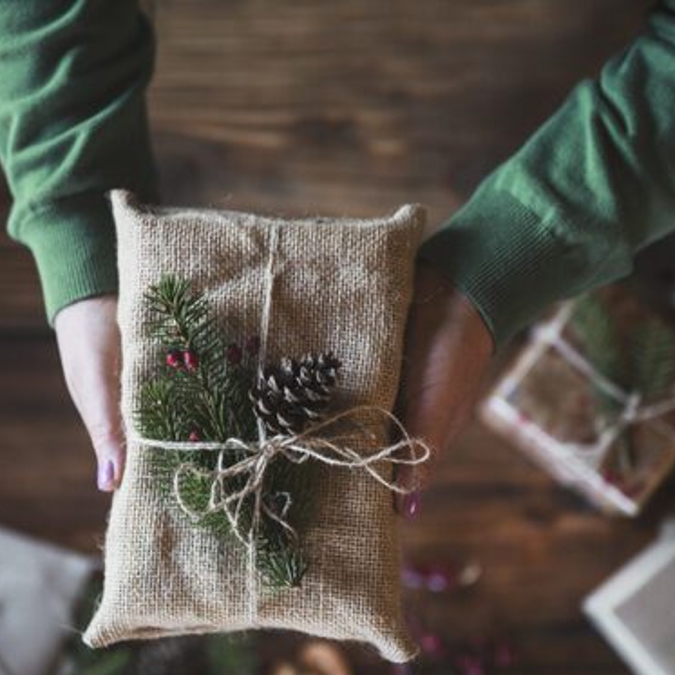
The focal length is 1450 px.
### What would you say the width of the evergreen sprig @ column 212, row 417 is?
66mm

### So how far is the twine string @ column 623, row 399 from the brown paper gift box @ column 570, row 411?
44mm

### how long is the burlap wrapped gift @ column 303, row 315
252mm

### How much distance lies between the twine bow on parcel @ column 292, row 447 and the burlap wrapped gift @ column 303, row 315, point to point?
87mm

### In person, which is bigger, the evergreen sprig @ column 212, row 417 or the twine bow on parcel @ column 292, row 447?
the evergreen sprig

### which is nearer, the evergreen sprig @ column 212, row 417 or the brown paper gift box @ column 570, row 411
the evergreen sprig

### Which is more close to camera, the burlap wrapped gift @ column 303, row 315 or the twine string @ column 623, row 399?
the burlap wrapped gift

